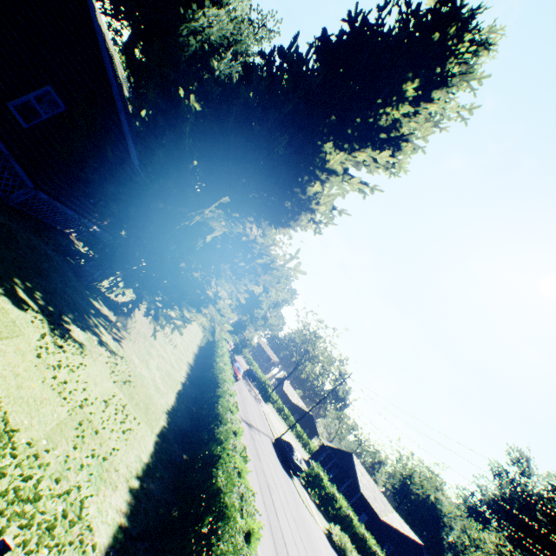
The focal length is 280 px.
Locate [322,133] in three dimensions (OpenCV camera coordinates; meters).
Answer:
(1.72, -5.57, 10.71)

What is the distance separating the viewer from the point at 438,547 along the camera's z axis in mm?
58812

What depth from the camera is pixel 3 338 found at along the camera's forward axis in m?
5.66

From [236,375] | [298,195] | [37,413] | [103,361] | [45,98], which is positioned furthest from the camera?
[236,375]

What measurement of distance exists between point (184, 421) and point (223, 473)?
17.4 feet

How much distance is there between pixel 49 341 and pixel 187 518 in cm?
521

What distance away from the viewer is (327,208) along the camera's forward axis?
12031mm

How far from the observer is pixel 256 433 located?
954 inches

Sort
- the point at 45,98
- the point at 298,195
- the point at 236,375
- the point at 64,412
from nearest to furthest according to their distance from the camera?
the point at 64,412
the point at 298,195
the point at 45,98
the point at 236,375

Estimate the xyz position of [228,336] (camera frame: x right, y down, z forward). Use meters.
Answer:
(-2.31, 2.71, 12.84)

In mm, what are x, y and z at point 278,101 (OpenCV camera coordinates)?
(19, -7641, 12016)

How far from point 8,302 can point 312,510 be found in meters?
27.0

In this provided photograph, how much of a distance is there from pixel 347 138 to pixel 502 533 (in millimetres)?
67032

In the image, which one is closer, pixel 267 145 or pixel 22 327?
pixel 22 327

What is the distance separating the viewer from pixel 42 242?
1027 centimetres

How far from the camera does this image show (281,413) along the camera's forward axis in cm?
6612

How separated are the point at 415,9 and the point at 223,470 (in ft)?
70.7

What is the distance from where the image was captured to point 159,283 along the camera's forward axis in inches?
398

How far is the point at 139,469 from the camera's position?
679 cm

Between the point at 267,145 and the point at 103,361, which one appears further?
the point at 267,145

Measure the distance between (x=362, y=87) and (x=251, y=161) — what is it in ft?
20.2

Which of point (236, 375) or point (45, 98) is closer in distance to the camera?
point (45, 98)

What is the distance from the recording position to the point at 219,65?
27.1 m
